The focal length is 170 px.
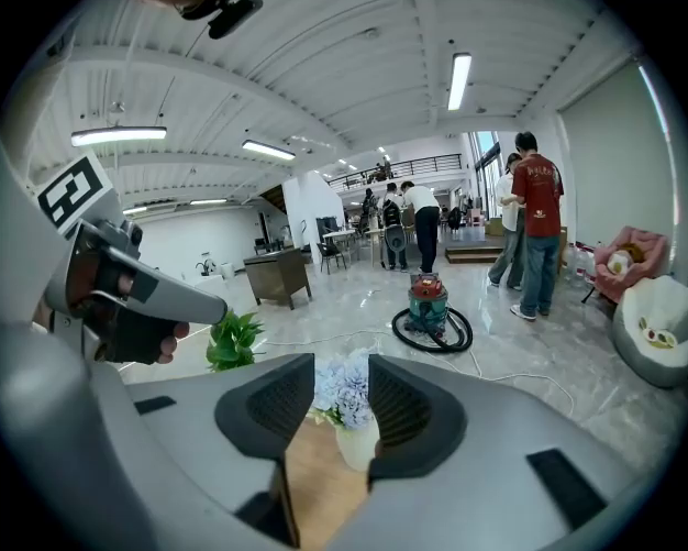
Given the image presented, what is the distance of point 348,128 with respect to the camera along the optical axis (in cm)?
257.1

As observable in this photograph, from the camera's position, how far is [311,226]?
4.441 metres

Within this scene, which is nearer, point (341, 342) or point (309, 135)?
point (341, 342)

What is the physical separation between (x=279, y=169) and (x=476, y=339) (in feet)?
16.504

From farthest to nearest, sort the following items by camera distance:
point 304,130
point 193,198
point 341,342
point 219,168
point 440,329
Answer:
point 193,198 → point 219,168 → point 304,130 → point 341,342 → point 440,329

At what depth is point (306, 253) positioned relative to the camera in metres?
5.239

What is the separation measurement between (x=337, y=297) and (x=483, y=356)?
1.774m

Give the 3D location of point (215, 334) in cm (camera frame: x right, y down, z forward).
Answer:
(-37.0, 17.3, 39.5)

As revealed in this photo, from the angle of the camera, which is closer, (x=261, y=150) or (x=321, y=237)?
(x=261, y=150)

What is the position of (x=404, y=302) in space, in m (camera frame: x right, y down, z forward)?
(0.699, 0.316, 1.830)

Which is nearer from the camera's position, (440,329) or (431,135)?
(440,329)

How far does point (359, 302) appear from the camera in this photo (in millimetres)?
2032

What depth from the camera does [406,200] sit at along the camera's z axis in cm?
247.4

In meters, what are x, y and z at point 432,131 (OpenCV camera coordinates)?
(1.801, -2.906, 2.482)

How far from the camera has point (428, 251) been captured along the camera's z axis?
2.444m

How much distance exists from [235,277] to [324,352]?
5253 millimetres

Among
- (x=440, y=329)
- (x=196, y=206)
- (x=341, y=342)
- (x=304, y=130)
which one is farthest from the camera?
(x=196, y=206)

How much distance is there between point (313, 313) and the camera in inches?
77.24

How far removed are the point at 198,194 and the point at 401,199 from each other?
518.7 centimetres

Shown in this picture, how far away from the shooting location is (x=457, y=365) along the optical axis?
2.930ft

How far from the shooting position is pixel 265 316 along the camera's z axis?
2093mm

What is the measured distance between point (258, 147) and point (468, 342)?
11.975 ft

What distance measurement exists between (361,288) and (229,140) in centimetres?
340.6
